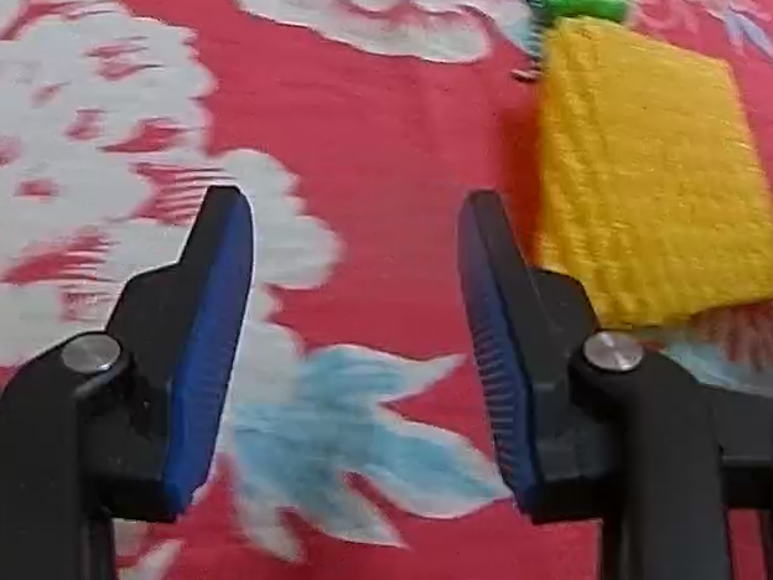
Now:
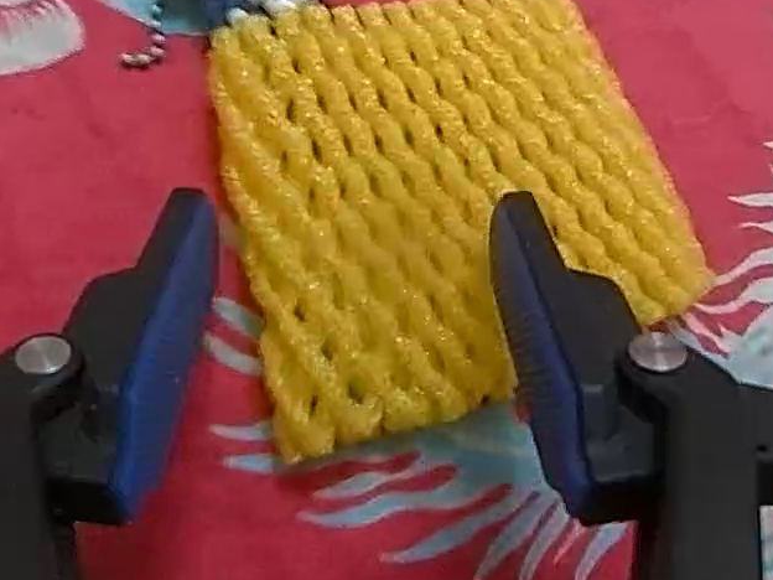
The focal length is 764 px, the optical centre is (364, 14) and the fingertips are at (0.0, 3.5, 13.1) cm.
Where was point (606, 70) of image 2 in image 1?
[764, 156]
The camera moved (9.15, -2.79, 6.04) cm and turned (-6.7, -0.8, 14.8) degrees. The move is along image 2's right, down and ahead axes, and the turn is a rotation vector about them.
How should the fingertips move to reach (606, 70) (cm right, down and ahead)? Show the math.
Same point in image 1: (764, 156)
Lens distortion: too large to triangulate
Depth: about 15.3 cm
Right of the camera: about 5.0 cm
Down from the camera: about 1.2 cm
From the fingertips = (right, down, depth) - fingertips = (5.0, 1.2, 15.3) - (0.0, 3.5, 13.1) = (5.0, -2.3, 2.2) cm
If I closed now, would that point be between the fingertips? no
